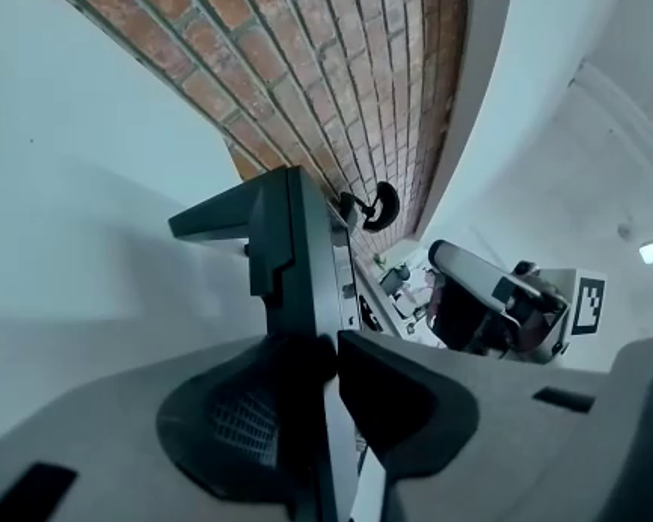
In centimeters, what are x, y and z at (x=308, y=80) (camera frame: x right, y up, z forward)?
(-3.3, 36.5, 37.4)

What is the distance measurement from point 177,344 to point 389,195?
28.15 inches

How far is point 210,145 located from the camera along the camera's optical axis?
30.1cm

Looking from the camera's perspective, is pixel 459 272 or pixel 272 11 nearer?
pixel 459 272

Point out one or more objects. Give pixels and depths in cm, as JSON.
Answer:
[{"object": "handset", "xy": [287, 246], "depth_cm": 10.9}]

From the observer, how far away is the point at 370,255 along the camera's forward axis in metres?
2.42

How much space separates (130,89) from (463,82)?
857mm

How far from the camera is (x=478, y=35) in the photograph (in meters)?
0.35

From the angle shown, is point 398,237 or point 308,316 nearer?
point 308,316

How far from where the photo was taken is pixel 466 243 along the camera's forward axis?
8.601ft

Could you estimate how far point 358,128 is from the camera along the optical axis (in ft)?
1.94

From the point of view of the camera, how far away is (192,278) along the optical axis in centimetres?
15.0

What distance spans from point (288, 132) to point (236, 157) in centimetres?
13.9

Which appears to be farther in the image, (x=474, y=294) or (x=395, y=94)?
(x=395, y=94)

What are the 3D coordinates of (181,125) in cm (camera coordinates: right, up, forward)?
(-19.8, 17.9, 24.0)

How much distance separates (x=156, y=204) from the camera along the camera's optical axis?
14.5 centimetres

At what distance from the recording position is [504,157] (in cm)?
148.1

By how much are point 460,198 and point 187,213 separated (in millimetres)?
2128
